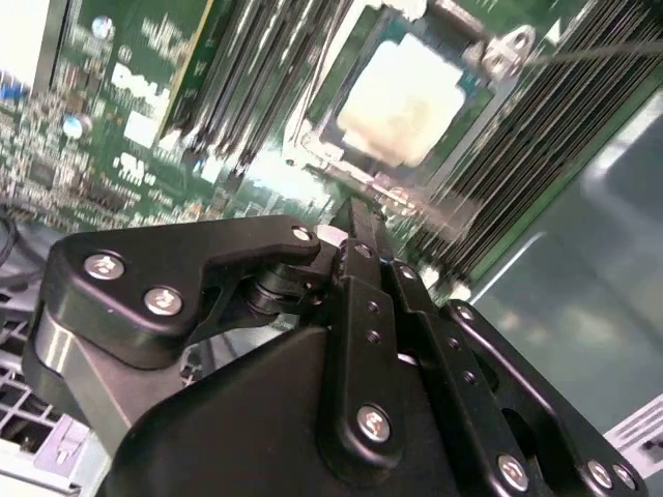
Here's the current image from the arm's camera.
Q: Is the 2.1 cm opening of the gripper wide enough for the small pale silver square cpu? Answer yes or no.
A: no
Q: The small pale silver square cpu stays put; if you carried the motherboard seen at (136, 104) there, would you move it right or left across the image?
A: right
